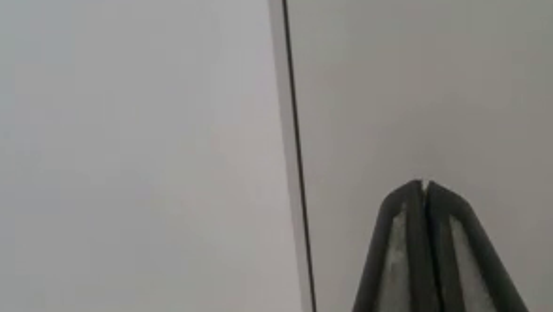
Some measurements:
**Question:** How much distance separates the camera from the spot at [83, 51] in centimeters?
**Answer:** 70.6 cm.

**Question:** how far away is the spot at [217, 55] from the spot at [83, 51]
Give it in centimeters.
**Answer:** 13.8 cm.

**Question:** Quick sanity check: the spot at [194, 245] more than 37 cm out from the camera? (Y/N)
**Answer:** Y.

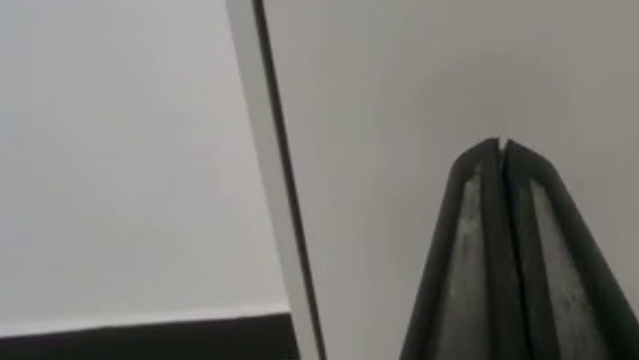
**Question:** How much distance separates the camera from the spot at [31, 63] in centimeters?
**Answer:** 55.2 cm.

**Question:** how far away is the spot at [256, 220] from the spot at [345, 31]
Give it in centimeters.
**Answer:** 41.7 cm.

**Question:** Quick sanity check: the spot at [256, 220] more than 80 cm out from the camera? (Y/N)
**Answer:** N.

